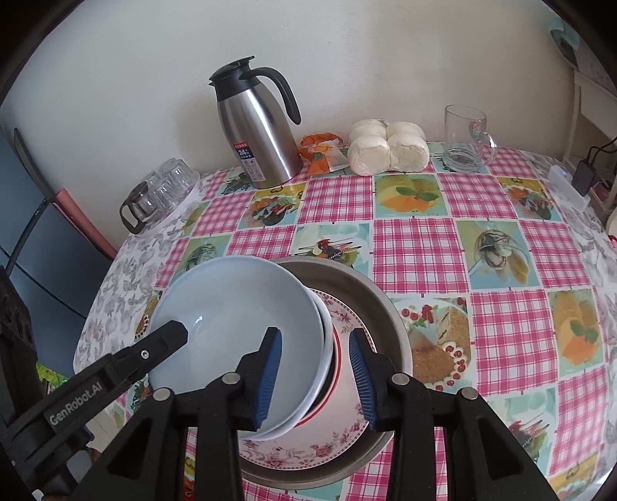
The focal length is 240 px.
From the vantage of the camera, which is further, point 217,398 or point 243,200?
point 243,200

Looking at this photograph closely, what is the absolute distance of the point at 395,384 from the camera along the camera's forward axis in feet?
0.235

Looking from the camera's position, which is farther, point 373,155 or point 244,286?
point 373,155

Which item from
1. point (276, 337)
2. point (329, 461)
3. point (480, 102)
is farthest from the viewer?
point (480, 102)

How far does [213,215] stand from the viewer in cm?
47.4

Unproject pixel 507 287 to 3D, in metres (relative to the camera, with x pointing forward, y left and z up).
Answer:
(0.223, -0.243, -0.020)

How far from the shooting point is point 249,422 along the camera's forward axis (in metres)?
0.062

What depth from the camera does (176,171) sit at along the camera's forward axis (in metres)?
0.535

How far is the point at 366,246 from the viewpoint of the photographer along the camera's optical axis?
321 millimetres

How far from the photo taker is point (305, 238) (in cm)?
35.9

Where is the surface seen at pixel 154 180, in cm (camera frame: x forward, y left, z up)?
(53.6, 45.6, 26.2)

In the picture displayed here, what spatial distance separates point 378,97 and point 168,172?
0.568 metres

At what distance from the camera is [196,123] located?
1.672 ft

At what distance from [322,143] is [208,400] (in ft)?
1.582

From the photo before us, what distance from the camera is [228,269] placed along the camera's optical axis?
15.3 cm

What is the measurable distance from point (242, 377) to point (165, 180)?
0.636 metres

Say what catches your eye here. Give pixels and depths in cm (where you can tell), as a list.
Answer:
- steel thermos [257, 127]: 36.8 cm
- blue bowl [239, 308]: 15.6 cm
- table [417, 247]: 29.5 cm
- floral plate [305, 451]: 16.7 cm
- glass mug [465, 139]
- white bowl [326, 339]: 12.3 cm

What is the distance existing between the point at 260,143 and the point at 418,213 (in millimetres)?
308
